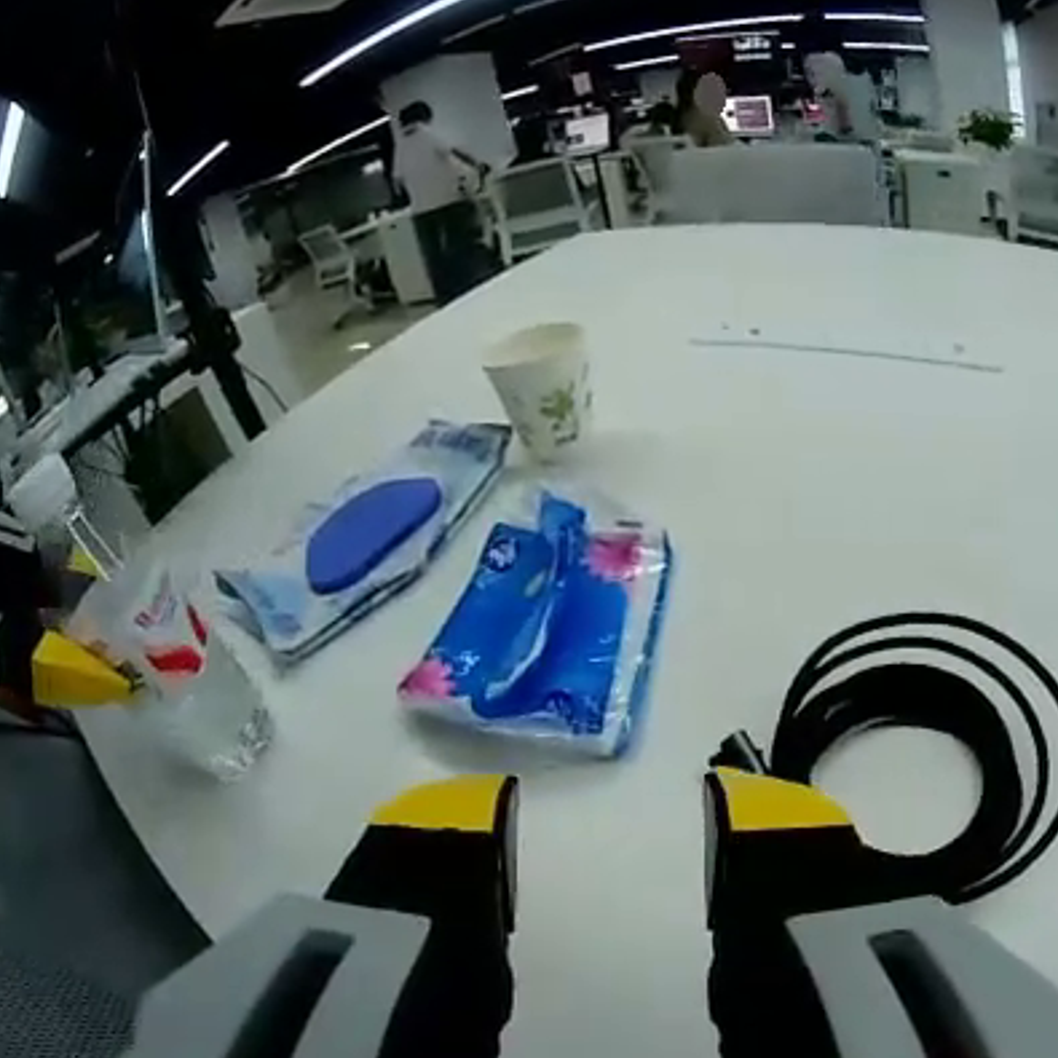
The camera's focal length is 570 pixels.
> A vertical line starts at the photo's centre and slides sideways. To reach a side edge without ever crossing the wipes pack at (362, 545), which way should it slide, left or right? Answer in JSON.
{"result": "right"}
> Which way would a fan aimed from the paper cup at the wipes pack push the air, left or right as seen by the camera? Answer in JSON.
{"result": "left"}
